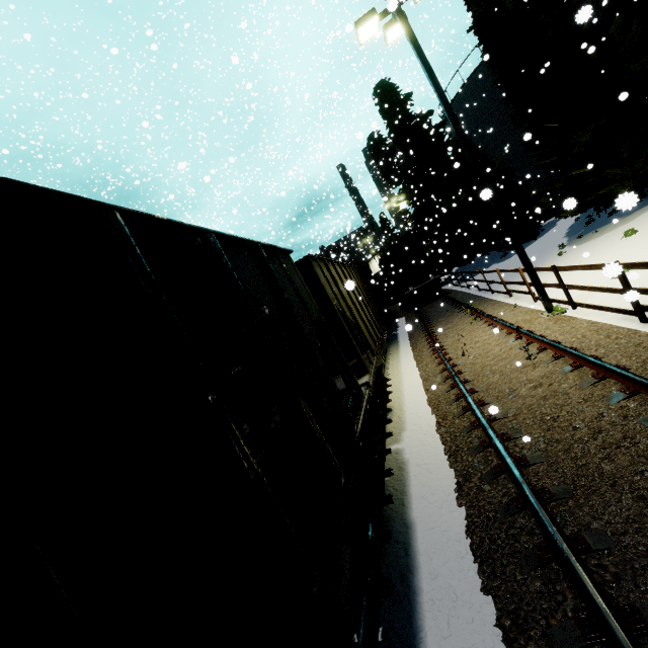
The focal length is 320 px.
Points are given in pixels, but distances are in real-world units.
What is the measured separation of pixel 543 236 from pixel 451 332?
12.2 meters

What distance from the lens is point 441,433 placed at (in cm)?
631

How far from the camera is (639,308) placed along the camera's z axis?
6434 mm

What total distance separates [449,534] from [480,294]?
16.5 m

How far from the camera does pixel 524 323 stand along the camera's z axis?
9.49 m

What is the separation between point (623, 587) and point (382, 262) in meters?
27.8

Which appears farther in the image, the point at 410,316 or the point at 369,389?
the point at 410,316

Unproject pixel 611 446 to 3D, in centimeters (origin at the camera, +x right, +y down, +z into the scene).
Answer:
(351, 149, 396)

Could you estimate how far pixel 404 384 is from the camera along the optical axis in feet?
32.6

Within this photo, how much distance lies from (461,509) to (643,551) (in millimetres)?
1857

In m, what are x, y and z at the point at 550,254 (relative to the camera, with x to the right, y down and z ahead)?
(10.92, -3.35, 15.63)

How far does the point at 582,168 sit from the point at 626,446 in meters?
13.7

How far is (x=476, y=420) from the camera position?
5836mm

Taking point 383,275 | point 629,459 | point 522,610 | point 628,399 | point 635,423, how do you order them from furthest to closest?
point 383,275, point 628,399, point 635,423, point 629,459, point 522,610

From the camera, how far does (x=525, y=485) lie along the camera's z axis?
3.75m

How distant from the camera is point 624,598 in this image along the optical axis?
99.6 inches

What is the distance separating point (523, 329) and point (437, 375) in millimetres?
2490

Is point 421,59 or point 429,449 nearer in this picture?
point 429,449

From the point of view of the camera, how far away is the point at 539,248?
18.0 metres

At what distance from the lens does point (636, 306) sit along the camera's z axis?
21.2 ft

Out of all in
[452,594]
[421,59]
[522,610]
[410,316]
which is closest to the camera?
[522,610]

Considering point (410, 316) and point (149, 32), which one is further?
point (410, 316)

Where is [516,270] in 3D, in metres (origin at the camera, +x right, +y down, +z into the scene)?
(7.06, -1.94, 11.85)
